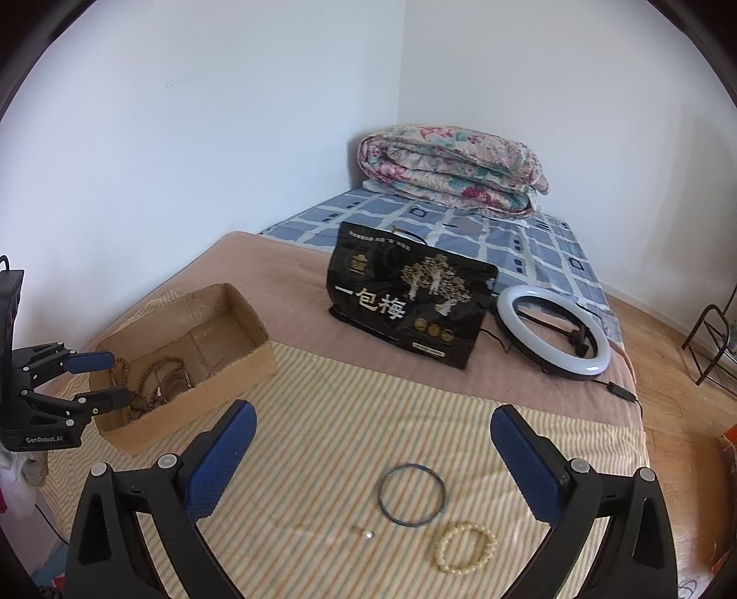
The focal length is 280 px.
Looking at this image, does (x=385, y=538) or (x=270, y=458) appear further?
(x=270, y=458)

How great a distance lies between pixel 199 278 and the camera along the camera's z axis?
1.700 feet

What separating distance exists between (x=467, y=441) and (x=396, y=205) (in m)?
0.862

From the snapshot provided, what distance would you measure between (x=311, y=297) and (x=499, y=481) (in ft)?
1.323

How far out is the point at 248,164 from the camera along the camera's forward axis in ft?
2.027

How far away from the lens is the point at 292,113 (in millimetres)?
657

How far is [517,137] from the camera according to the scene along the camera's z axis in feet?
3.491

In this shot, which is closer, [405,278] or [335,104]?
[405,278]

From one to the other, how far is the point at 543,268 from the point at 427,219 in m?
0.399

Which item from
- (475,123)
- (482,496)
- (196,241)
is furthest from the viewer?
(475,123)

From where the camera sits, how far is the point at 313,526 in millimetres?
215

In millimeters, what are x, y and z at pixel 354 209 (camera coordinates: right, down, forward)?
(-53, -377, 914)

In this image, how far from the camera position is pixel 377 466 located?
0.884ft

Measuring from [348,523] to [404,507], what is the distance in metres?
0.058

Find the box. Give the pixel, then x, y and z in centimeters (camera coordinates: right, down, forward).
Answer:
(257, 359), at (-13.2, 4.6, 31.2)

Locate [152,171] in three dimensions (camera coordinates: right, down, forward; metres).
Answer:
(-0.437, -0.299, 0.383)

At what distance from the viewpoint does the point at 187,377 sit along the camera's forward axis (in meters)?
0.304

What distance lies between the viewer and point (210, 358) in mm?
355

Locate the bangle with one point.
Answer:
(411, 495)
